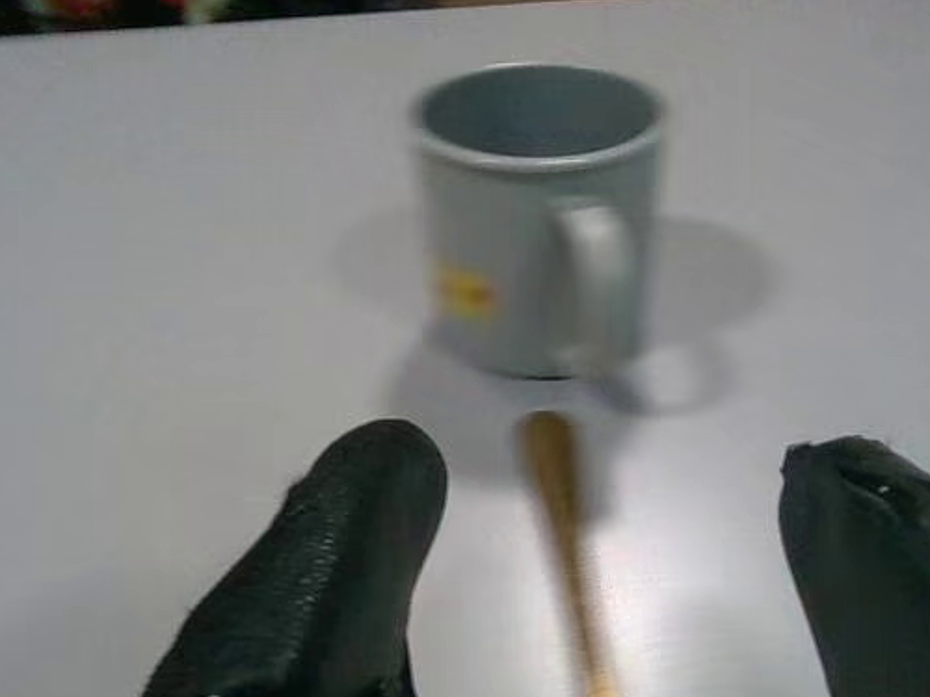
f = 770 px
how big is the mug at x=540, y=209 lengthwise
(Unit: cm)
around 10.7 cm

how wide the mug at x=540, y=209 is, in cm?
around 6.8 cm

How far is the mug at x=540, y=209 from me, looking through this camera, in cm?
around 20.5 cm

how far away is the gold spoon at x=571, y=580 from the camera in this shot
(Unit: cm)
around 20.1 cm

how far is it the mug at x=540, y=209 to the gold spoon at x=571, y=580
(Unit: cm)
around 9.9 cm

